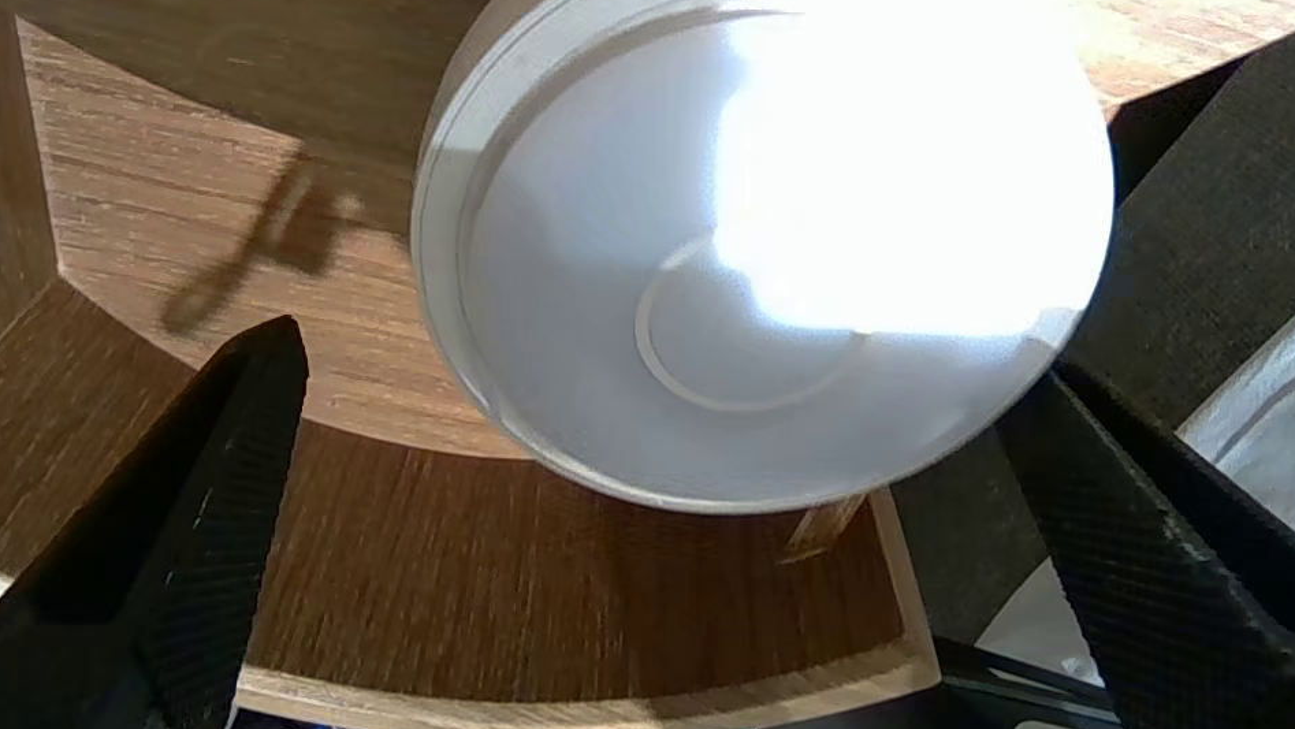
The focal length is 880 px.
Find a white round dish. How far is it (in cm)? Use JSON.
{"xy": [763, 200], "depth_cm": 9.1}
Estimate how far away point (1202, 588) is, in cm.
7.7
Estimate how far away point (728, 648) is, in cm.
25.9
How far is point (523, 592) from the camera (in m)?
0.293
